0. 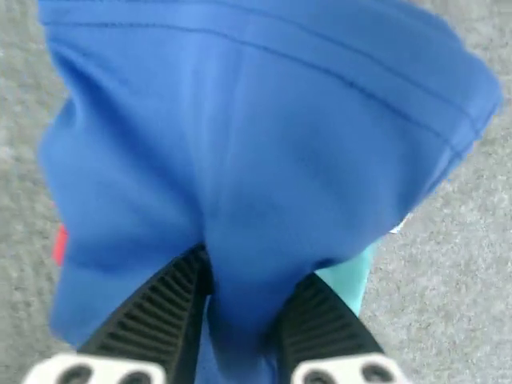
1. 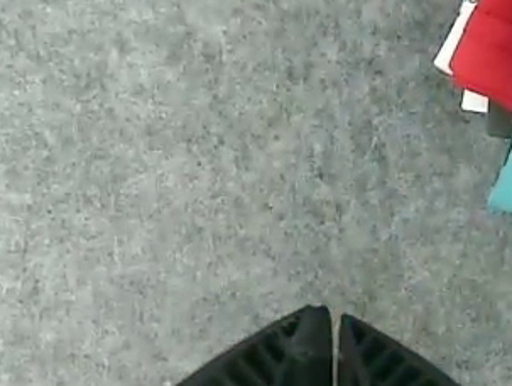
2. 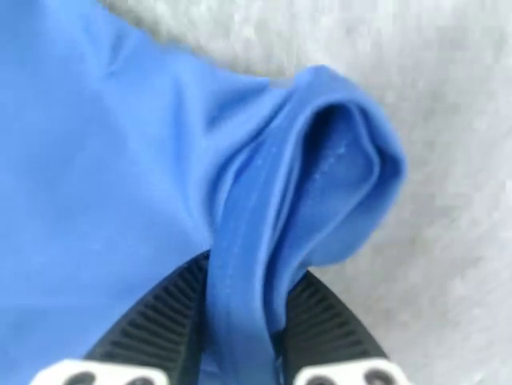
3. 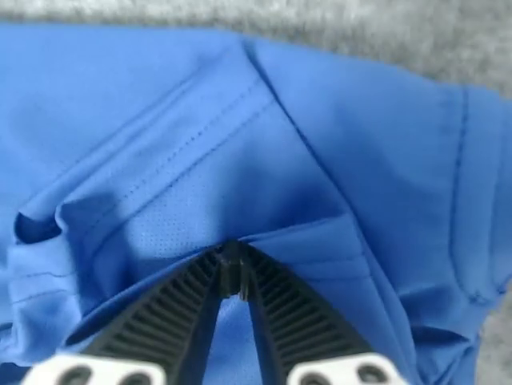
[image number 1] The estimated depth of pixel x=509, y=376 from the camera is 252 millimetres.
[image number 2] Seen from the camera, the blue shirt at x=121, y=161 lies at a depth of 134 millimetres.
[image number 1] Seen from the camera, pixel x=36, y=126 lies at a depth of 253 millimetres.
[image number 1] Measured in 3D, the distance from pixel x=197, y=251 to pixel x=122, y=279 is 26 millimetres.
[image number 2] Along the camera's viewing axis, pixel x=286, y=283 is 112 millimetres out.
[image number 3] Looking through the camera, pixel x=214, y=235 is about 119 millimetres away.
